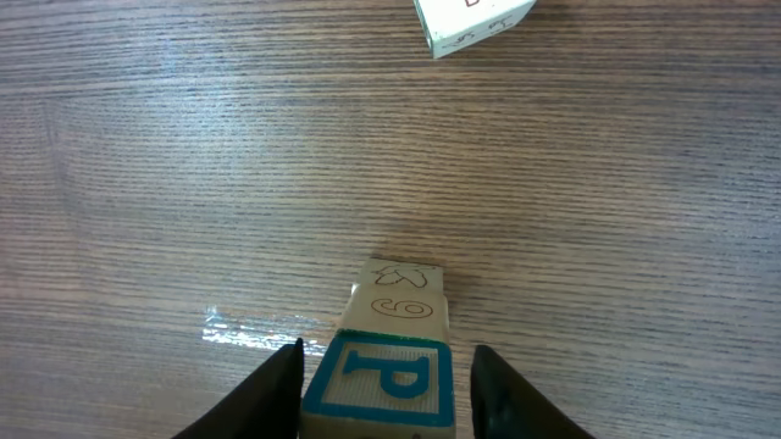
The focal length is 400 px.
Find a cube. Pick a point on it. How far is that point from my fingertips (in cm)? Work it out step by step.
Where the fingertips would meet: at (385, 363), depth ≈ 9.5 cm
Cube: at (378, 396), depth ≈ 8.0 cm
Ahead = object depth - fingertip depth = 8.0 - 9.5 = -1.5 cm
Right of the fingertips ≈ -0.1 cm
Down from the fingertips ≈ 0.1 cm
Straight-line distance = sqrt(ahead^2 + right^2 + down^2) = sqrt((-1.5)^2 + (-0.1)^2 + 0.1^2) = 1.5 cm
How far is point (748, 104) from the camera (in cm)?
13.0
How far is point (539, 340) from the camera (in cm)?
15.8
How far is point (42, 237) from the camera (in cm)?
18.0
